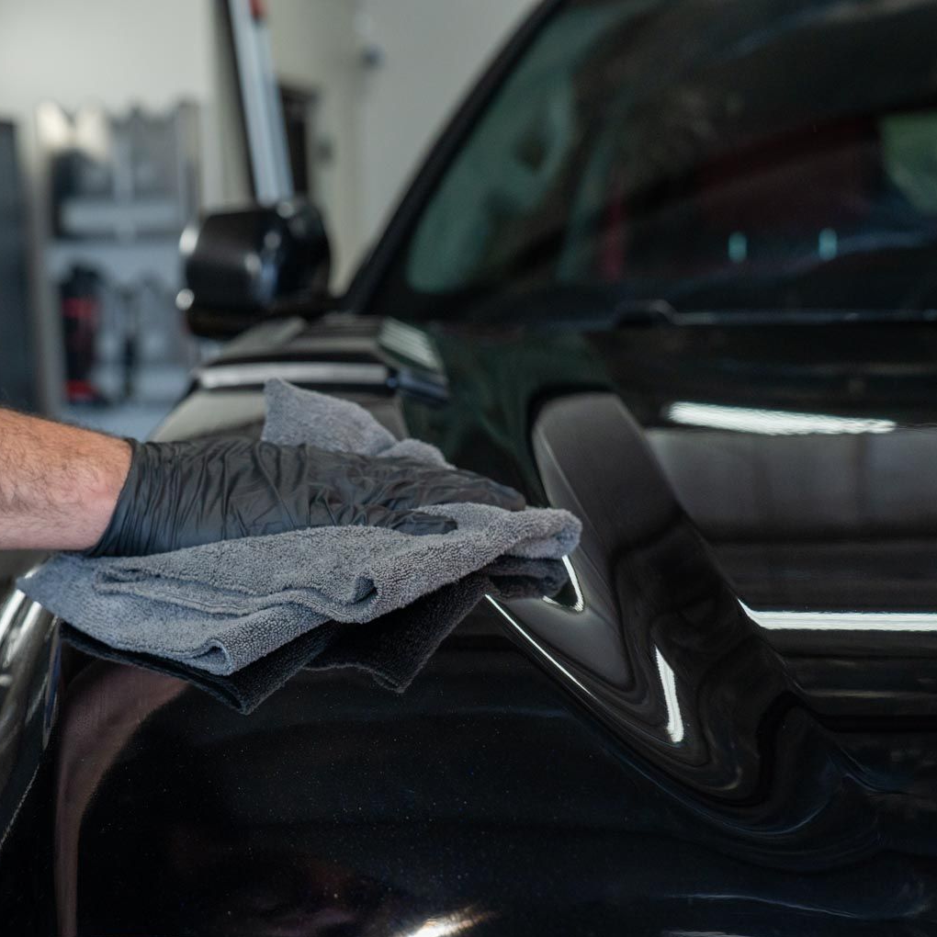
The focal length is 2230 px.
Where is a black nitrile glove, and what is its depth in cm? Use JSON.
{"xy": [276, 492], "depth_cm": 107.7}
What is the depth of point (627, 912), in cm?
83.2
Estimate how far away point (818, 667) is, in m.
0.911
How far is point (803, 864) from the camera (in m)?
0.829
